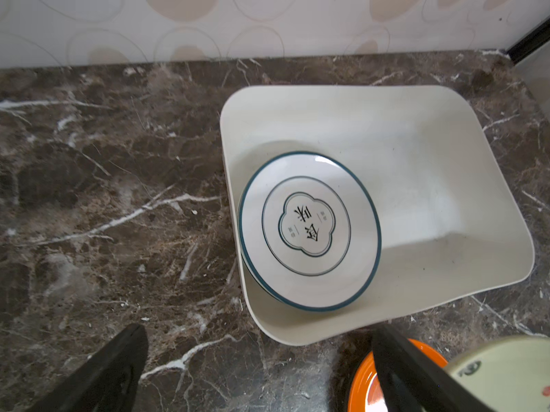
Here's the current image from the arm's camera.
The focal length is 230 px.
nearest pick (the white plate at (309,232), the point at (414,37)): The white plate at (309,232)
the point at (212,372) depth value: 24.3 centimetres
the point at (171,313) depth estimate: 24.7 centimetres
